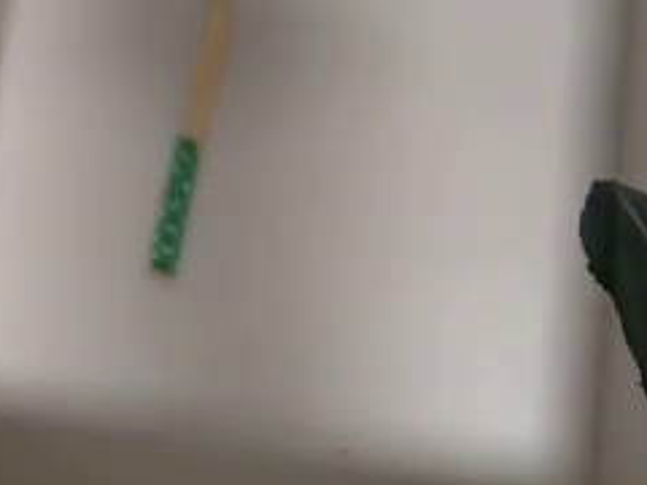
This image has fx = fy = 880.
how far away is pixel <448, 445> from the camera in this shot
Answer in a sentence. That's 44.7 cm.
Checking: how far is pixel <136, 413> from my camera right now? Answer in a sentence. It's roughly 44.5 cm from the lens.
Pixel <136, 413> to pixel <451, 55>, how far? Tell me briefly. Just about 24.8 cm.
